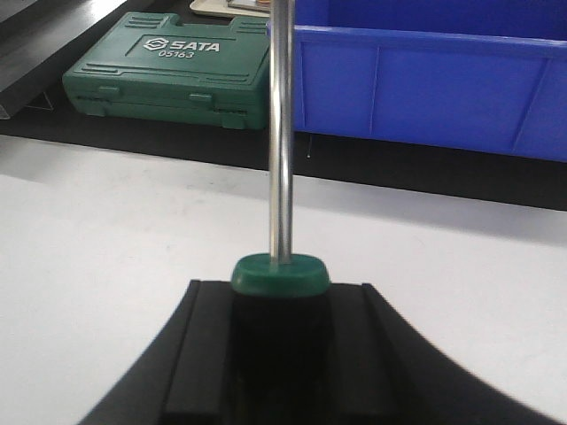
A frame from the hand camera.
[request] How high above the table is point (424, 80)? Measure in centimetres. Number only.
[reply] 15.2
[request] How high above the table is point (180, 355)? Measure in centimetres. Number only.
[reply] 37.9
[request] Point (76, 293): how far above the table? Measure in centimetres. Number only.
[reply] 0.0
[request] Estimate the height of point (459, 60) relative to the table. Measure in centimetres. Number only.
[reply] 18.4
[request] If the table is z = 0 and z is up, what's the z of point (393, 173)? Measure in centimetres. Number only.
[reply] 1.6
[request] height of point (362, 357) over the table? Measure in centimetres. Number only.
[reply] 37.2
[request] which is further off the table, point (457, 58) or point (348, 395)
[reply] point (348, 395)
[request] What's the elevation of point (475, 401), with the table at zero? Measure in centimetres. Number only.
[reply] 38.6
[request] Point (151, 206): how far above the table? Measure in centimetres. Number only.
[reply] 0.0
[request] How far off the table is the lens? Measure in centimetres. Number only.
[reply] 45.8
